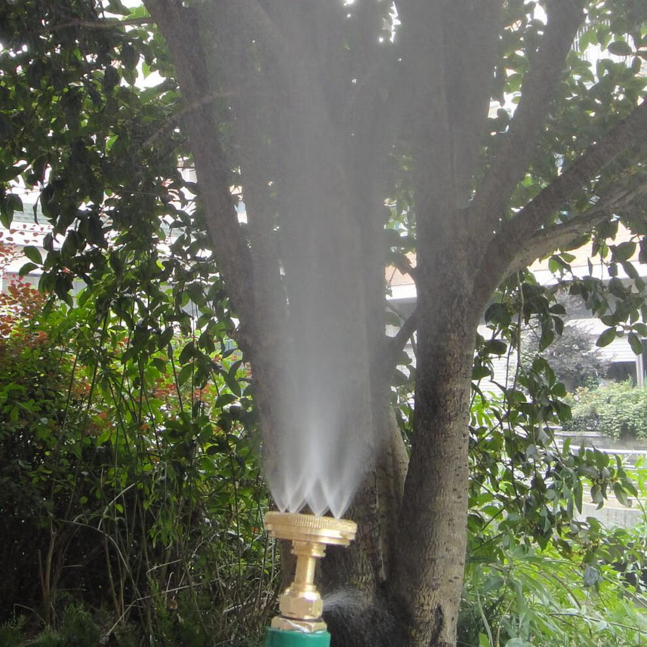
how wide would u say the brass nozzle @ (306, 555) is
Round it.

Around 5 centimeters across.

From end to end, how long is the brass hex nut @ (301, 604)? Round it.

I'd put the brass hex nut @ (301, 604) at 3 centimeters.

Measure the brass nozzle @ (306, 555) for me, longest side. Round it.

Estimated 7 centimeters.

